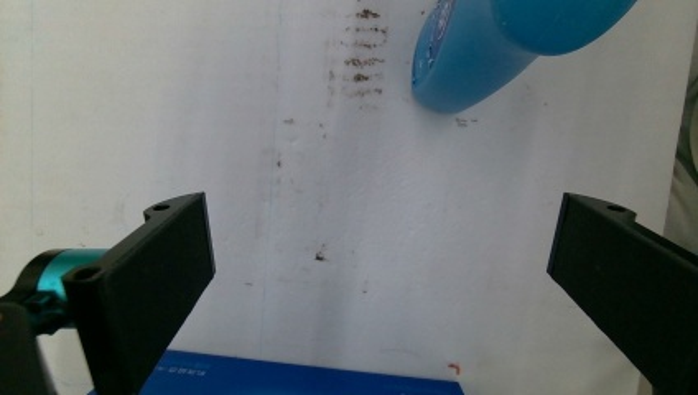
Locate the bottle and estimate the distance from the camera (millimetres). Answer: column 494, row 50, 139 millimeters
110 millimeters — is the point at column 478, row 292 closer than that to the camera? Answer: no
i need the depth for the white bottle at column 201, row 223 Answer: not in view
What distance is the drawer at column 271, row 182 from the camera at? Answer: not in frame
Distance between the point at column 265, row 35 and the point at column 316, row 366 please Answer: 251 millimeters
